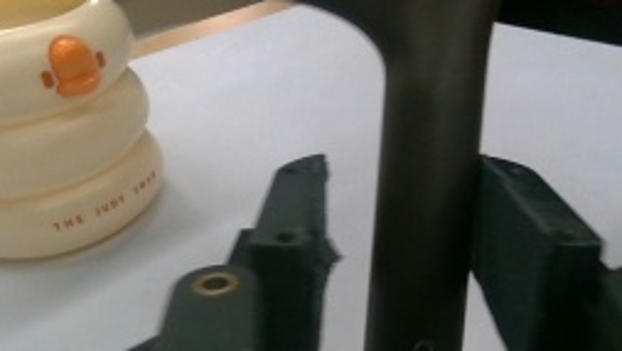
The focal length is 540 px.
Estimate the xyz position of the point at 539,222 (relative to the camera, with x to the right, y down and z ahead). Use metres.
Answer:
(0.031, 0.006, 0.070)

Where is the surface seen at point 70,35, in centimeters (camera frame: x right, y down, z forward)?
(-9.0, -5.3, 20.9)

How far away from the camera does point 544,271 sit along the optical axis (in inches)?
2.68

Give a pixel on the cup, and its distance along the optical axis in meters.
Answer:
(11, 121), 0.207 meters

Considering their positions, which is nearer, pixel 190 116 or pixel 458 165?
pixel 458 165

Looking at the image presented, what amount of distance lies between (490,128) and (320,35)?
0.696 ft

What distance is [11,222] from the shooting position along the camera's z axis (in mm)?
228

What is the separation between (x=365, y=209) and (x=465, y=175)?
17.6cm

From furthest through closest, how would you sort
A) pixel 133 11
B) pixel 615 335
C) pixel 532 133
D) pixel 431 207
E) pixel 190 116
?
pixel 133 11 → pixel 190 116 → pixel 532 133 → pixel 431 207 → pixel 615 335

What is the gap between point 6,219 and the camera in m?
0.228

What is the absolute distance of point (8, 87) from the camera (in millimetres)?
198

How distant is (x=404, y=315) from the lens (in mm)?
88

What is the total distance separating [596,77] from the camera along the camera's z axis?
0.375 m

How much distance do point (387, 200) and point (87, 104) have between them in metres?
0.172

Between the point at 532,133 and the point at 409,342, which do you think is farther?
the point at 532,133

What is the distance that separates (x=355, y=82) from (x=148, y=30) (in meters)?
1.423

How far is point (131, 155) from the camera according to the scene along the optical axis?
0.830 feet

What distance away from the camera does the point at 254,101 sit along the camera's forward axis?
376mm
